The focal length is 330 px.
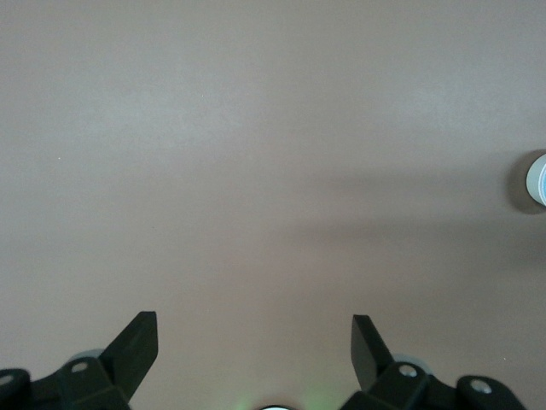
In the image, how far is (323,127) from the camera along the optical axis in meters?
0.586

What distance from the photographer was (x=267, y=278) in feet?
2.082

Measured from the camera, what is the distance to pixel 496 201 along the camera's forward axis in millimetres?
610

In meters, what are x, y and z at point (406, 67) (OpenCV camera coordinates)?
(0.226, -0.245, 0.568)

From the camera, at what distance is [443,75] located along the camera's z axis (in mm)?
570

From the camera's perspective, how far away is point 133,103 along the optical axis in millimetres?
576

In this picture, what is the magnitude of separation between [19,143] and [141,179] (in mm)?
224

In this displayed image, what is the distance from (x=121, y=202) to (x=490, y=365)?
0.797 meters

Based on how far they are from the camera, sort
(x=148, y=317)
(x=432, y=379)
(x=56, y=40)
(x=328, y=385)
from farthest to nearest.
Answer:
(x=328, y=385) → (x=56, y=40) → (x=148, y=317) → (x=432, y=379)

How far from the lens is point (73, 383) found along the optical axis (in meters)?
0.100

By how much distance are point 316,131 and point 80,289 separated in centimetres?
54.1

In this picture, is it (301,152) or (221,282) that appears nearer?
(301,152)

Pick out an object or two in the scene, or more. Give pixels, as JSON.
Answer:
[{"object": "white bowl", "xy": [537, 179]}]

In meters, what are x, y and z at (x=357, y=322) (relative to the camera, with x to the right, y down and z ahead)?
(0.036, 0.049, 0.143)

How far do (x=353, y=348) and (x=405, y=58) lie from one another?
55.7 cm

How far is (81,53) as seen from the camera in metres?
0.560

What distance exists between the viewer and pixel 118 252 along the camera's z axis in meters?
0.624

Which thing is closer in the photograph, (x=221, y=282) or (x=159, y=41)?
(x=159, y=41)
